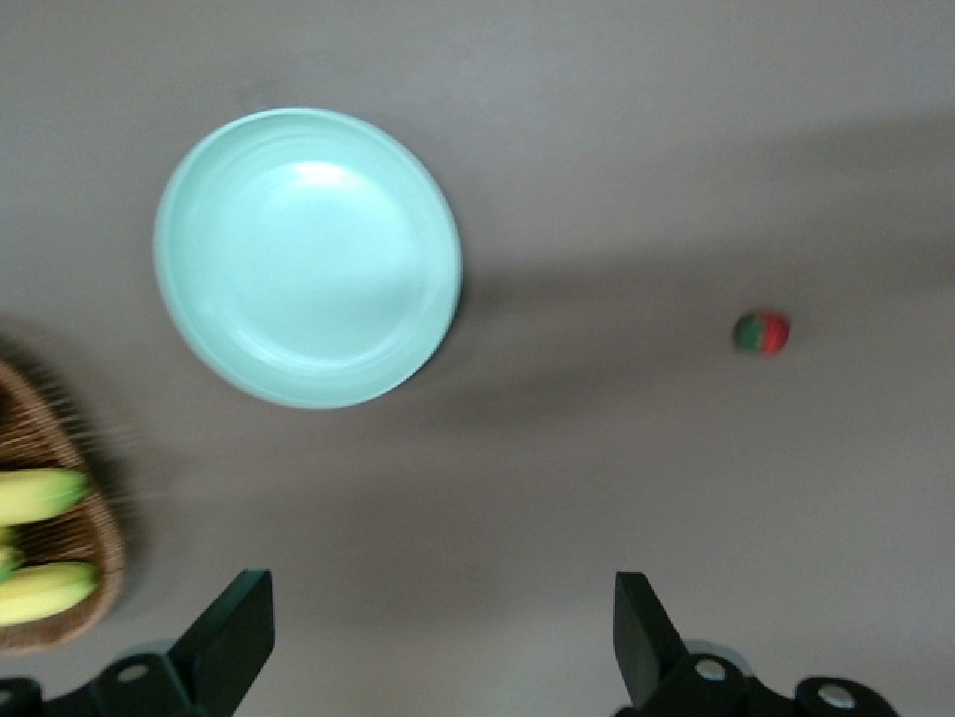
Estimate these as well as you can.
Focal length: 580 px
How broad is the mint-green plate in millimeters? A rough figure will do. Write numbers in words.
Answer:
Two hundred millimetres
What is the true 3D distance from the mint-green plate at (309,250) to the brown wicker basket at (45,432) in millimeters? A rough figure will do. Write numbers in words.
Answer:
Two hundred fifty-one millimetres
